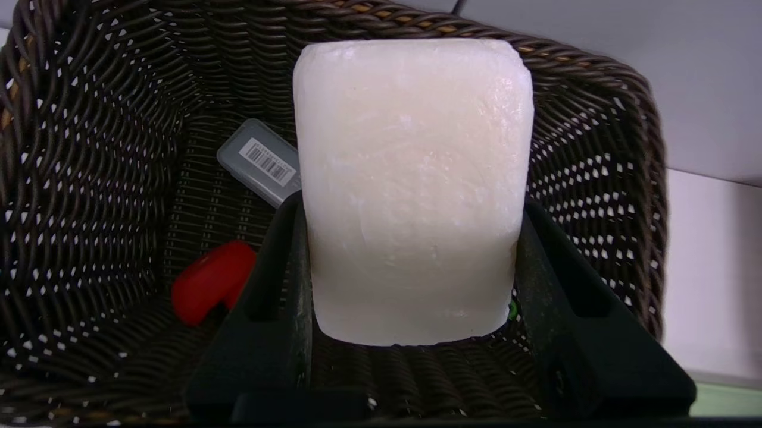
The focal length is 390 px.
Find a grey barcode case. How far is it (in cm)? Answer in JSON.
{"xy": [262, 161], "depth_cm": 24.7}
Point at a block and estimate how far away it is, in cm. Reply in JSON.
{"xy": [411, 178], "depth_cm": 9.5}
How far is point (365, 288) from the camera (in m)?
0.102
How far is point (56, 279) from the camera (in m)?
0.174
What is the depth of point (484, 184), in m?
0.095
